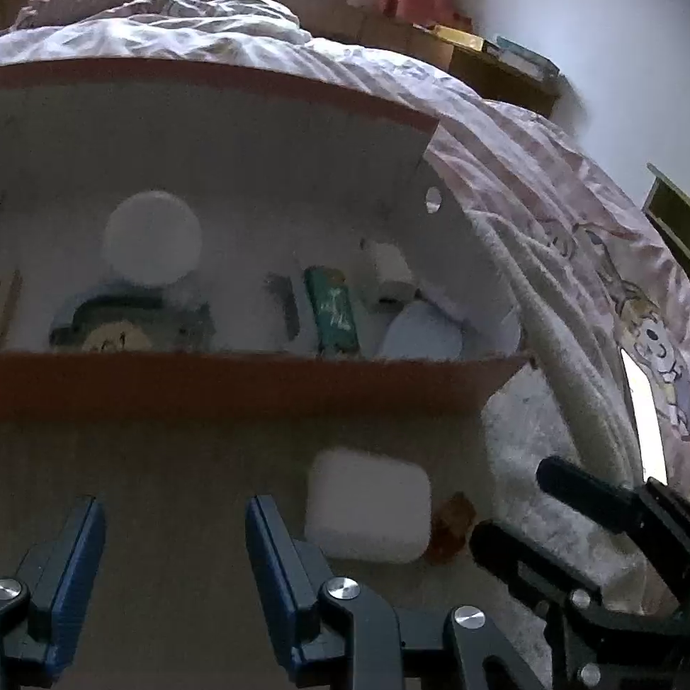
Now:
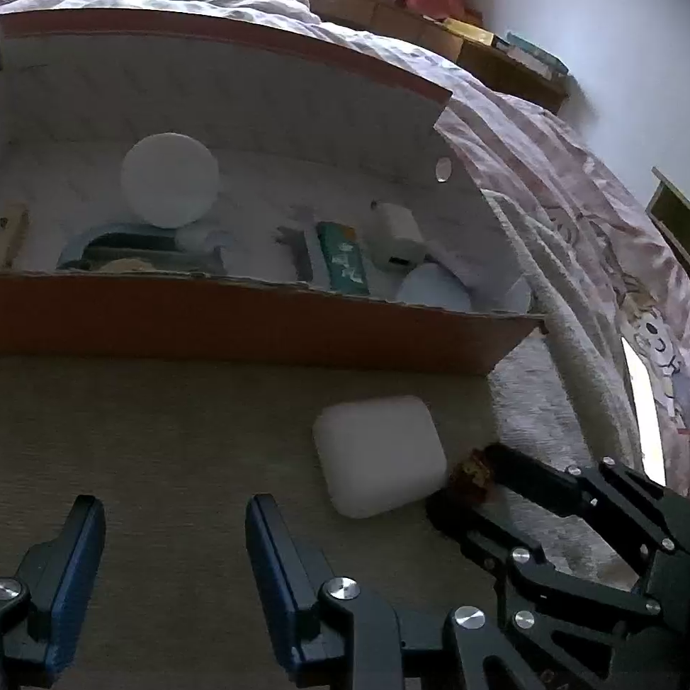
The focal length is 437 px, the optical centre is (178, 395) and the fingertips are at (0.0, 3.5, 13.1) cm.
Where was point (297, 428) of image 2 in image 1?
[285, 481]
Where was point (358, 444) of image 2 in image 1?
[347, 497]
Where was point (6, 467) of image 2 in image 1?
[6, 530]
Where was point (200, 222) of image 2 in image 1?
[186, 278]
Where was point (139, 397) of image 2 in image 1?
[132, 458]
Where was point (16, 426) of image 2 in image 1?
[15, 491]
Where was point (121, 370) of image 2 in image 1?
[114, 433]
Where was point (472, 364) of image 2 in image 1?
[462, 405]
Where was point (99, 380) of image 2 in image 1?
[93, 443]
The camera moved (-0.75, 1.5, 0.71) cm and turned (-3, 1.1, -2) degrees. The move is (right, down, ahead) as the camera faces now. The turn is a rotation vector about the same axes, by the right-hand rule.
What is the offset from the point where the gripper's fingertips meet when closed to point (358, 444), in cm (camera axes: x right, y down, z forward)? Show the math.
Same point in image 1: (347, 497)
Lens distortion: too large to triangulate
Estimated depth ≈ 14.7 cm
Right of the camera ≈ 6.5 cm
Down from the camera ≈ 1.8 cm
From the fingertips = (right, down, depth) − fingertips = (6.5, 1.8, 14.7) − (0.0, 3.5, 13.1) = (6.5, -1.7, 1.6) cm
Between the fingers? no
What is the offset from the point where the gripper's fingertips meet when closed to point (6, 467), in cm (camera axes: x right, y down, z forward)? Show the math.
Same point in image 1: (6, 530)
Lens distortion: too large to triangulate
Estimated depth ≈ 14.5 cm
Right of the camera ≈ -6.1 cm
Down from the camera ≈ 2.6 cm
From the fingertips = (right, down, depth) − fingertips = (-6.1, 2.6, 14.5) − (0.0, 3.5, 13.1) = (-6.1, -0.9, 1.4) cm
Between the fingers? no
